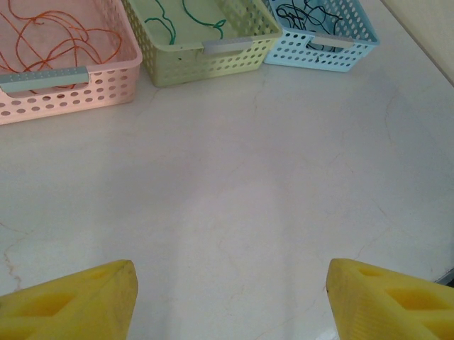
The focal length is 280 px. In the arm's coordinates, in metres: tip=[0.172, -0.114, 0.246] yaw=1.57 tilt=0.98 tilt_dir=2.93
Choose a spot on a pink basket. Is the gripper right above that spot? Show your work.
Pink basket: pixel (106, 84)
Where the gripper would land: (167, 305)
Error right in the image: about -0.099 m
Error up in the image: about 0.236 m
Image right, in the arm's axes = (cos(yaw), sin(yaw)) = (cos(1.57), sin(1.57)) = (0.001, 1.000)
Image up, in the arm's axes = (-sin(yaw), cos(yaw)) = (-1.000, 0.001)
Move = error right * image right + error up * image up = -0.099 * (0.001, 1.000) + 0.236 * (-1.000, 0.001) = (-0.236, -0.099) m
New position = tip + move = (0.172, -0.114) + (-0.236, -0.099) = (-0.064, -0.213) m
Length of the move = sqrt((-0.236)^2 + (-0.099)^2) = 0.256 m
Lined up (within 0.02 m)? 0.256 >= 0.02, so no
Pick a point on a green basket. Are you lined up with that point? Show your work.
Green basket: pixel (199, 56)
Where the gripper would land: (167, 305)
Error right in the image: about 0.009 m
Error up in the image: about 0.306 m
Image right, in the arm's axes = (cos(yaw), sin(yaw)) = (cos(1.57), sin(1.57)) = (0.001, 1.000)
Image up, in the arm's axes = (-sin(yaw), cos(yaw)) = (-1.000, 0.001)
Move = error right * image right + error up * image up = 0.009 * (0.001, 1.000) + 0.306 * (-1.000, 0.001) = (-0.306, 0.009) m
New position = tip + move = (0.172, -0.114) + (-0.306, 0.009) = (-0.134, -0.105) m
Length of the move = sqrt((-0.306)^2 + 0.009^2) = 0.306 m
Lined up (within 0.02 m)? 0.306 >= 0.02, so no
